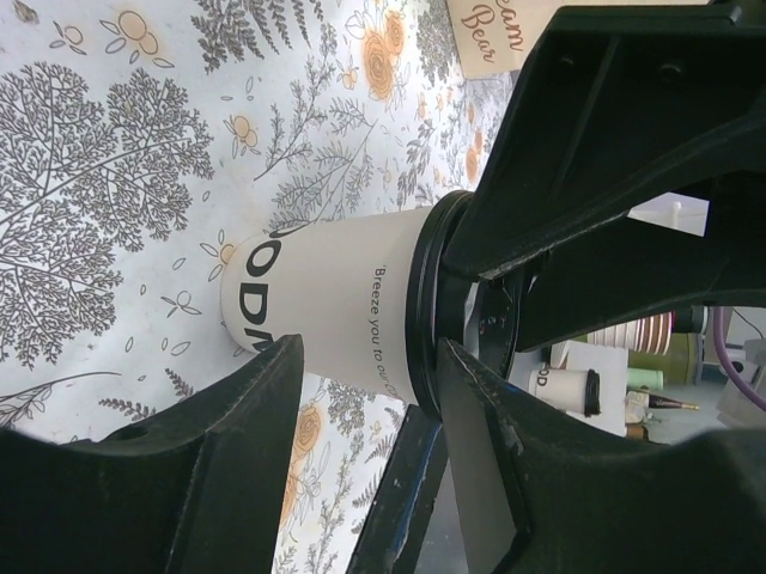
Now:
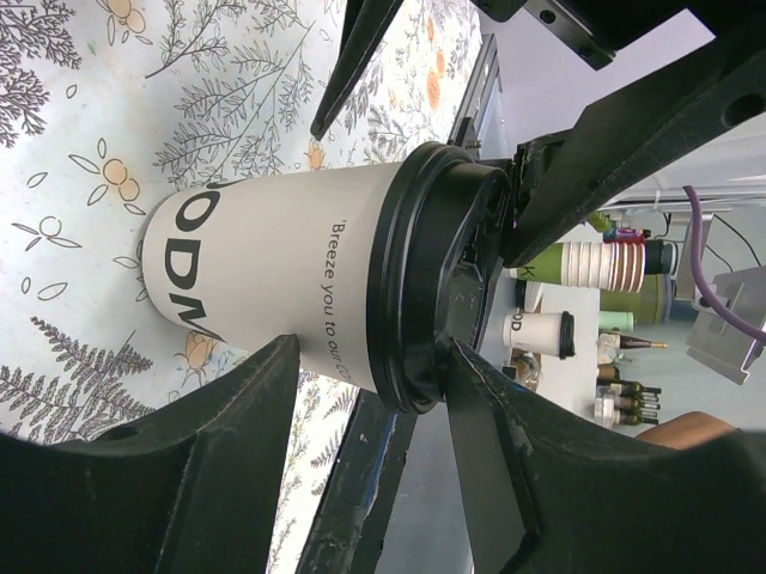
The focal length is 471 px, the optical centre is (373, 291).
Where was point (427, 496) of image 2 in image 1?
[451, 546]
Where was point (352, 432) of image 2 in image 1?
[388, 476]
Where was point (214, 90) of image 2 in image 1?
[300, 184]
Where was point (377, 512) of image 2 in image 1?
[406, 556]
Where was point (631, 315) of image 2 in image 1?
[661, 373]
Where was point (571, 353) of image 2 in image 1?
[596, 411]
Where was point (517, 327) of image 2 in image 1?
[543, 382]
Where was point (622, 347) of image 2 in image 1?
[652, 406]
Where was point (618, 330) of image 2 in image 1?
[647, 389]
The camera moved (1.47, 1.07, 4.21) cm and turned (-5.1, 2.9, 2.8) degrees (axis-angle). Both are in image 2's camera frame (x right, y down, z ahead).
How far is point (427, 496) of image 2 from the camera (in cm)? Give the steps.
Same point in image 1: (451, 546)
Lens distortion: small
Without the rotation = (451, 546) rotated by (5.1, -2.9, -2.8) degrees = (435, 489)
Disparity in x = 435 - 427 = 8 px, too small to triangulate
Estimated depth: about 51.4 cm
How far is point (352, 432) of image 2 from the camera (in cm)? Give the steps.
Same point in image 1: (388, 476)
Lens distortion: small
Without the rotation = (388, 476) rotated by (5.1, -2.9, -2.8) degrees = (372, 429)
Disparity in x = 372 - 352 = 20 px
Pixels from centre = 372 - 373 = -1 px
Depth = (focal length * move right - pixels from centre * move ahead) / disparity = (471 * 1.47 - (-1) * 4.21) / 20 = (692.37 - (-4.21)) / 20 = 696.58 / 20 = 34.8 cm
